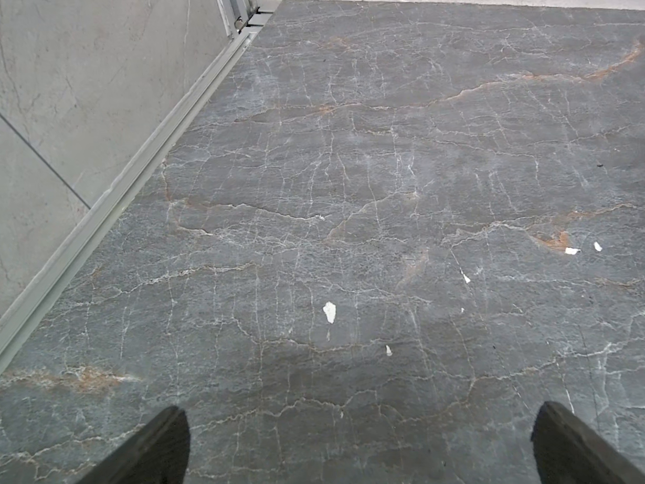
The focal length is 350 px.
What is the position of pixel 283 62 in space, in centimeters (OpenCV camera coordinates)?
(-3.3, -15.1, 31.6)

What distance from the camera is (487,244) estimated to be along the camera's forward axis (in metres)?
0.183

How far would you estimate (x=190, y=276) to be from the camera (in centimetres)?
20.4

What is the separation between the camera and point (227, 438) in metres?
0.156

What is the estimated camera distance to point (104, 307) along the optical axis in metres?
0.202

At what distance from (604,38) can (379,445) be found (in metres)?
0.346

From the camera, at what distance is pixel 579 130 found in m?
0.218

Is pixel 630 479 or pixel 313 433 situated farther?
pixel 313 433

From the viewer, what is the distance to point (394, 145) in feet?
0.777

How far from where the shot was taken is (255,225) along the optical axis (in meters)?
0.217

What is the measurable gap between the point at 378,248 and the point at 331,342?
5.5 cm

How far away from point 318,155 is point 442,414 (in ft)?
0.543

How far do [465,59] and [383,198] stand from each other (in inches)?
6.26

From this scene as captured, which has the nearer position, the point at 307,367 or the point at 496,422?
the point at 496,422

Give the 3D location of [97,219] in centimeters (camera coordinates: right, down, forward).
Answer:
(-18.2, -1.8, 31.4)

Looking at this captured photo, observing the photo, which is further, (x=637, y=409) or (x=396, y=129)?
(x=396, y=129)

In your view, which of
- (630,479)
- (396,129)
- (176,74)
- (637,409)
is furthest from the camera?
(176,74)

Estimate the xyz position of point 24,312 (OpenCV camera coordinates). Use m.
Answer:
(-0.202, 0.044, 0.269)

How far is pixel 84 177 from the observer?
306 millimetres

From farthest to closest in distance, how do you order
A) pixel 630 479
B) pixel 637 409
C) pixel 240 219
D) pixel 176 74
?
1. pixel 176 74
2. pixel 240 219
3. pixel 637 409
4. pixel 630 479

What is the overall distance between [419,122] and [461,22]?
0.144 metres

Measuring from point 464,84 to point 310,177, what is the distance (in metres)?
0.144

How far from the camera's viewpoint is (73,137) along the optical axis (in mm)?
293
